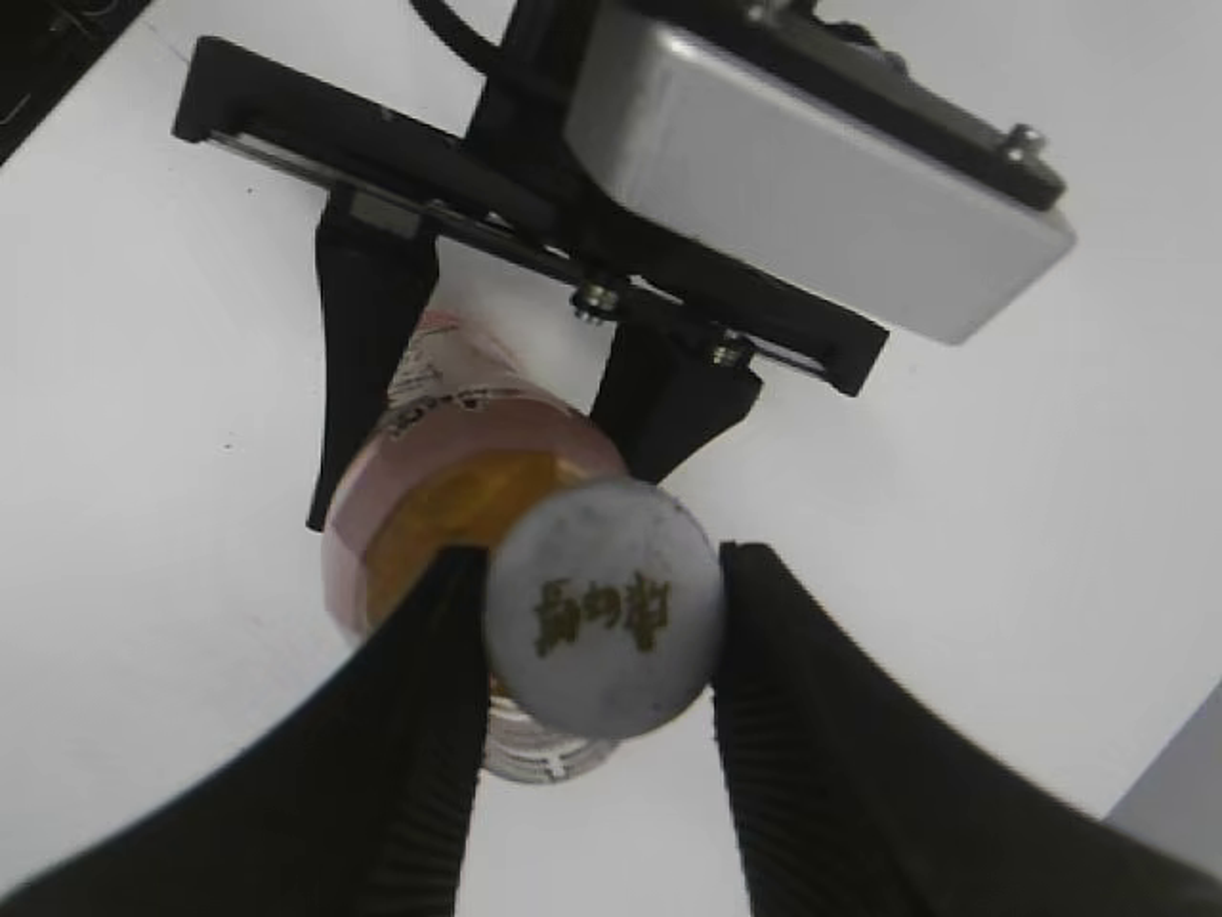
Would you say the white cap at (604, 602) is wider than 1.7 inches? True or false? False
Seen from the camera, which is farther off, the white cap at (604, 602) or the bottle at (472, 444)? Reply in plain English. The bottle, by depth.
